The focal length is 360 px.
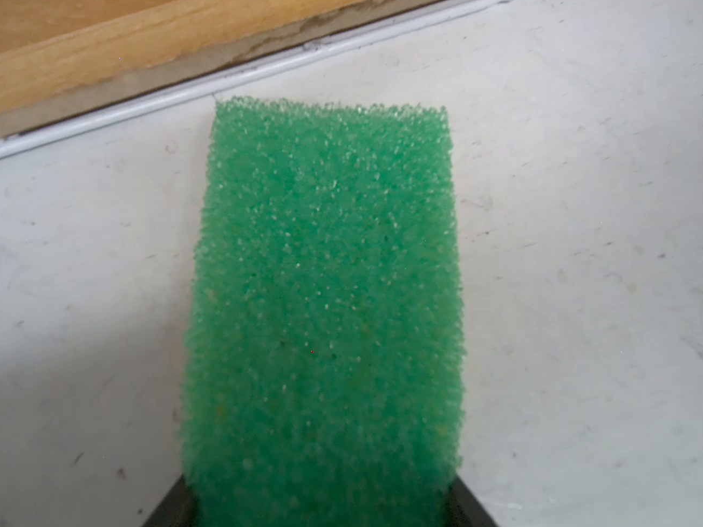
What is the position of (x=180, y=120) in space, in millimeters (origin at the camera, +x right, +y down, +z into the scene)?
(-56, -43, 113)

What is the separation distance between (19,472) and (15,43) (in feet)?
0.373

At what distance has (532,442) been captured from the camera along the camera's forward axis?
0.100 metres

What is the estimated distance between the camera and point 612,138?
125 millimetres

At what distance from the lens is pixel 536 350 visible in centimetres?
10.6

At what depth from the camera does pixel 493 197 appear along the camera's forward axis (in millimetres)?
116

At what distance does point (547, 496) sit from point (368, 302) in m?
0.066

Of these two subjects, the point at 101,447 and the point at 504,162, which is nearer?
the point at 101,447

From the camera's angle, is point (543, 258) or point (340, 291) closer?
point (340, 291)

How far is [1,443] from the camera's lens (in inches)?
3.40

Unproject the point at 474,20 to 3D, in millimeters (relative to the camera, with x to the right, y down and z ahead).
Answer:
(42, -79, 132)

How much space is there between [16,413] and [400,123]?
126 mm

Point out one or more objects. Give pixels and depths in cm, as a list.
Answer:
- shelf (135, 22): 10.4 cm
- green sponge (327, 298): 8.3 cm
- desk (640, 286): 11.3 cm

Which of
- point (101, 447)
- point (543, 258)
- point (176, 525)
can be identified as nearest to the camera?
point (176, 525)

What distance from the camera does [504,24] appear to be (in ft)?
0.436

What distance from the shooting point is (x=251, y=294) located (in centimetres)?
8.1

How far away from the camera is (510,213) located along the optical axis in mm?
115

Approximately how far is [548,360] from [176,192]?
0.116 m
